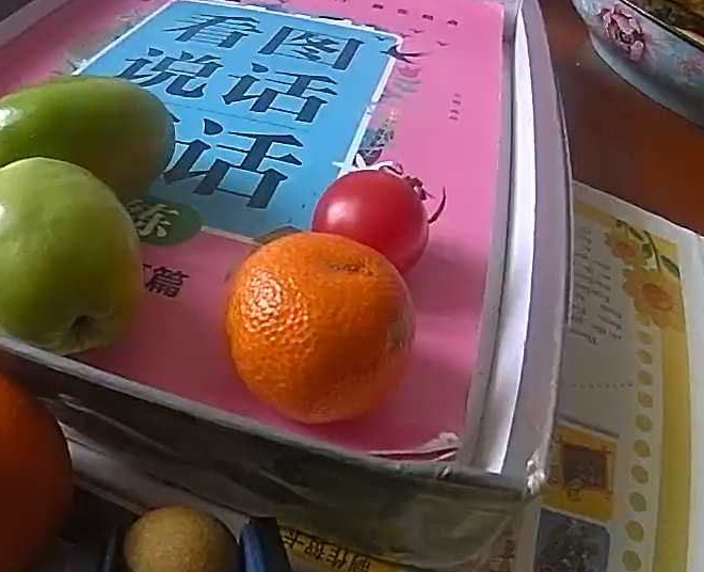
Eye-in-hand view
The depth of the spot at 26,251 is 0.11 m.
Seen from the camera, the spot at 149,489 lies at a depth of 0.13 m.
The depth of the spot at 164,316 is 0.15 m.
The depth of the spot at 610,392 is 0.18 m.
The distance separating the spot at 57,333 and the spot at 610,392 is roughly 0.15 m.
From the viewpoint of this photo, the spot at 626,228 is 0.24 m away.
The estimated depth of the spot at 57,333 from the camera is 0.12 m.
